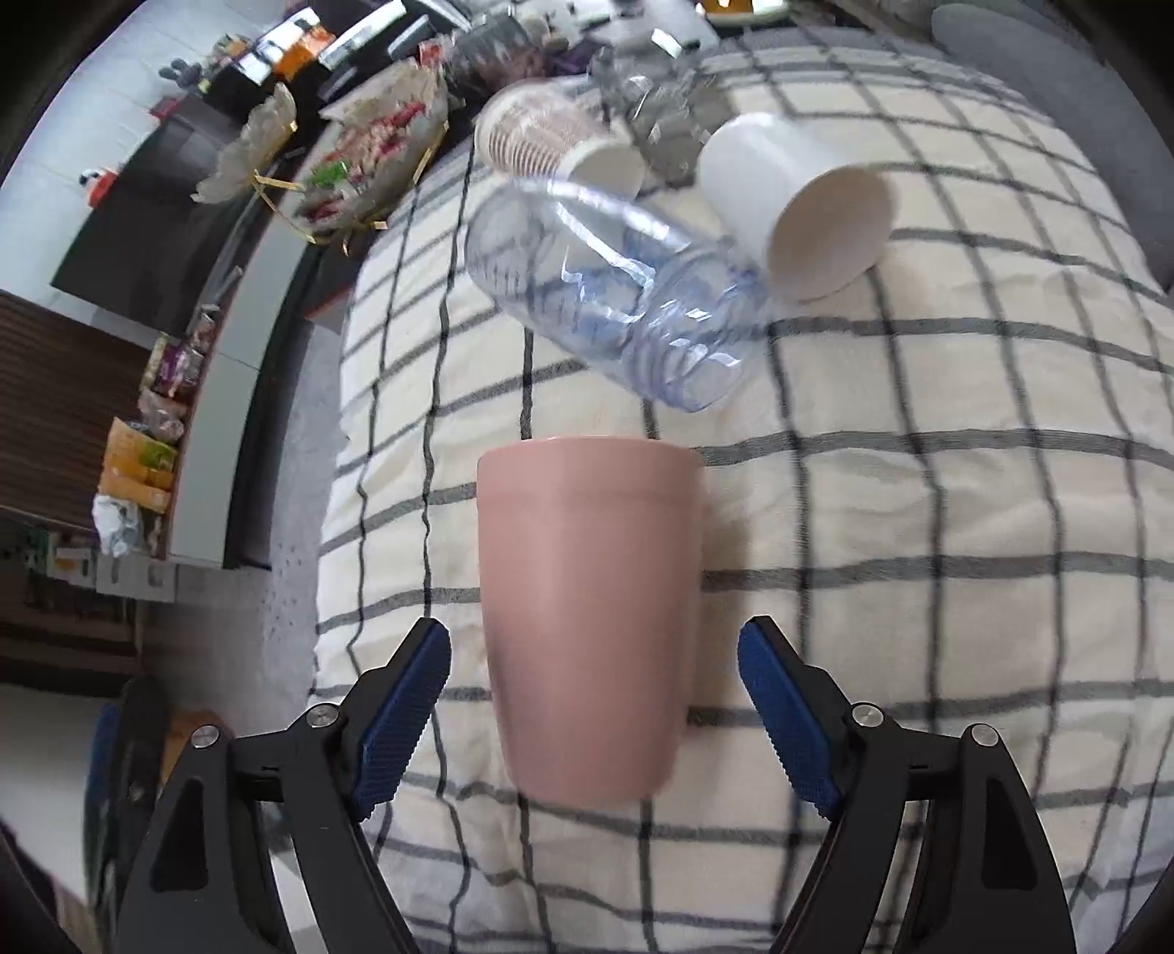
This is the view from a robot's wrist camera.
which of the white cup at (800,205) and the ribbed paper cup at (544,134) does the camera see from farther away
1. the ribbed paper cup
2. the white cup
1.
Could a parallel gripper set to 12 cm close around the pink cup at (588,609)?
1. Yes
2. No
1.
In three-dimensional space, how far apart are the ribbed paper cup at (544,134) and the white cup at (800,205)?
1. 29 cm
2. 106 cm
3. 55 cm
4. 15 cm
4.
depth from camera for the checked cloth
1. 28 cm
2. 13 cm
2.
